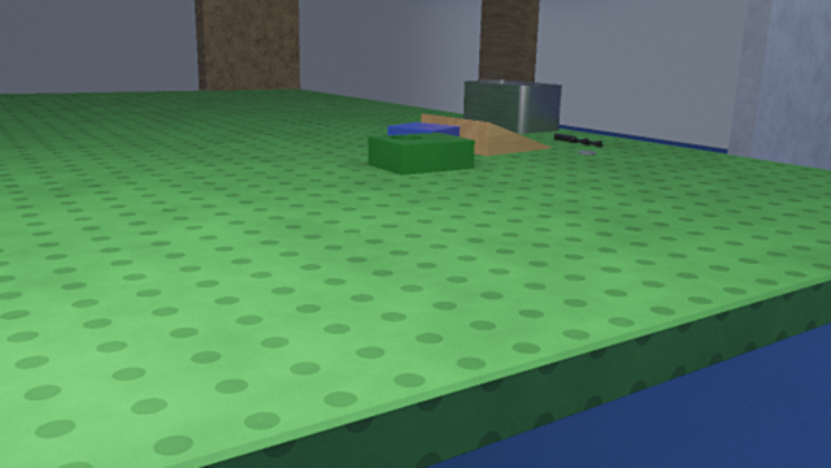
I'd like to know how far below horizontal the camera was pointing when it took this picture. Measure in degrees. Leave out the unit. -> 15
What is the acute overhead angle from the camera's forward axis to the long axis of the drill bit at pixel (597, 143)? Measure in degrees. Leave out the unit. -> 32
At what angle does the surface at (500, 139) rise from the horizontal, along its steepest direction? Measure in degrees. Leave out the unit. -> 90
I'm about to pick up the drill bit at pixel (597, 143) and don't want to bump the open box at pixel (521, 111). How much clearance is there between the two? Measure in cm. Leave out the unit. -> 6
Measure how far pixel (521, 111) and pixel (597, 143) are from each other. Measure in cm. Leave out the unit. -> 15
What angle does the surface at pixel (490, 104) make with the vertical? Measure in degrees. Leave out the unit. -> 0
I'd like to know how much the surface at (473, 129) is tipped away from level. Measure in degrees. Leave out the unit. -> 90
